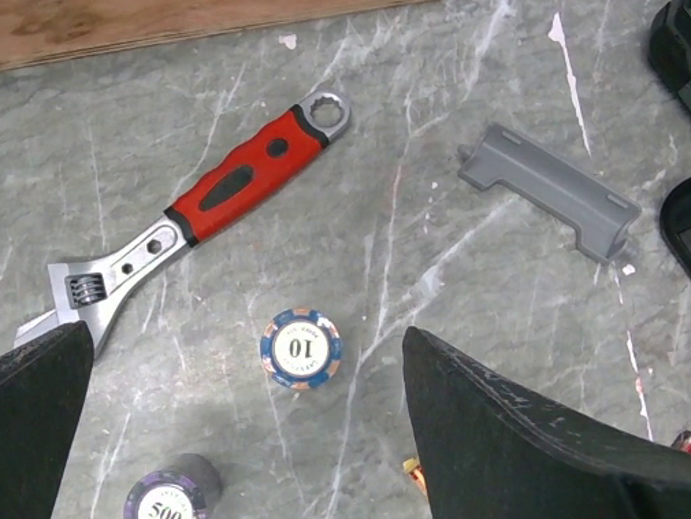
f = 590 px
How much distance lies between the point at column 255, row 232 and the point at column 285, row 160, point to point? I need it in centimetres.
Approx. 4.8 cm
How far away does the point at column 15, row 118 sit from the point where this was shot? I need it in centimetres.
Approx. 36.8 cm
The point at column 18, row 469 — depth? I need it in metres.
Approx. 0.100 m
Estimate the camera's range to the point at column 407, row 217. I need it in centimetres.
Approx. 37.8 cm
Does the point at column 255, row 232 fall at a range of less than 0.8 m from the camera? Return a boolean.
True
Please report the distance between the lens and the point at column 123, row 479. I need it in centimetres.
Approx. 33.1 cm
